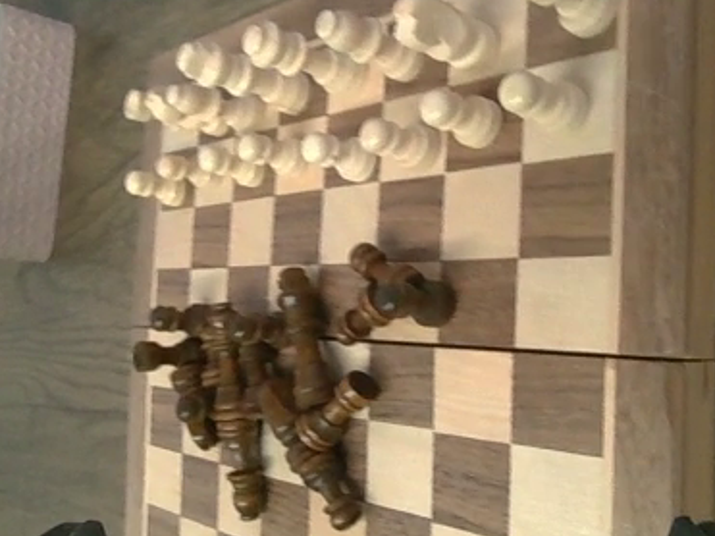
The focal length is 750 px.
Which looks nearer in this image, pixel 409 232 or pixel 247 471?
pixel 409 232

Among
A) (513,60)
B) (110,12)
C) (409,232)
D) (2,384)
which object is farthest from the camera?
(2,384)

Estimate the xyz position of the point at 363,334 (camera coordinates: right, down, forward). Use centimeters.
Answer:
(0.2, 2.4, 27.0)

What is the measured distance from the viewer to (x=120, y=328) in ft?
1.51

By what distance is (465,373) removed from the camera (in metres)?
0.24

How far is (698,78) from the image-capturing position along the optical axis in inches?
7.96

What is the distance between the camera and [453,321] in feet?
0.81

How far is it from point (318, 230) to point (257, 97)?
0.243 ft

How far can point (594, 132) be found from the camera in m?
0.22

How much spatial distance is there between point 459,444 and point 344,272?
0.264 feet

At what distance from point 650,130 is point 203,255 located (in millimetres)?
217

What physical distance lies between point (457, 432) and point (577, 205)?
8.2 centimetres

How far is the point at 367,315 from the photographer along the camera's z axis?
259 millimetres

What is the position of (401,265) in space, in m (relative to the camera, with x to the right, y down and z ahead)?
(0.015, -0.001, 0.252)

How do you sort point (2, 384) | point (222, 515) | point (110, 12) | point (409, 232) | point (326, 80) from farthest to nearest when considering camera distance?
point (2, 384), point (110, 12), point (222, 515), point (326, 80), point (409, 232)

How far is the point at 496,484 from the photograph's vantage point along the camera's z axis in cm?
23.2

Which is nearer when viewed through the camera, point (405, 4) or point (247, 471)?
point (405, 4)

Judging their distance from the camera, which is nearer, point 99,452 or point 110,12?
point 99,452

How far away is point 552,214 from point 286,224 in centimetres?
12.5

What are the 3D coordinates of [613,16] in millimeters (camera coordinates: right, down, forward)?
(74, -72, 216)

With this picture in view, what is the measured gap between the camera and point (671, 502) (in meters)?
0.19

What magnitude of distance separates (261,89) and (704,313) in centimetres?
19.4

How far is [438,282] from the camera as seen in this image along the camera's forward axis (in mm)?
248
